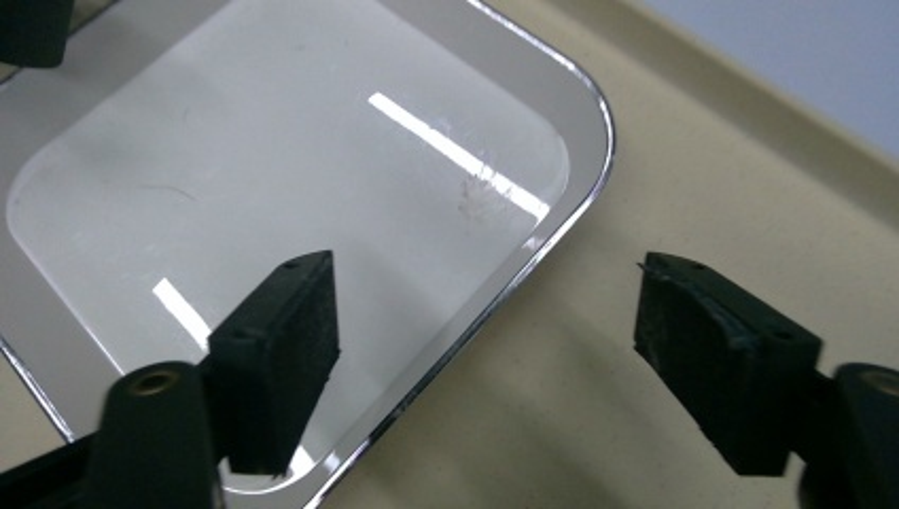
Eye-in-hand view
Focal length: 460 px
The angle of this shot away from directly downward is 19°.
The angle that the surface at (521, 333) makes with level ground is 0°.
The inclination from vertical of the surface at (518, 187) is 89°.
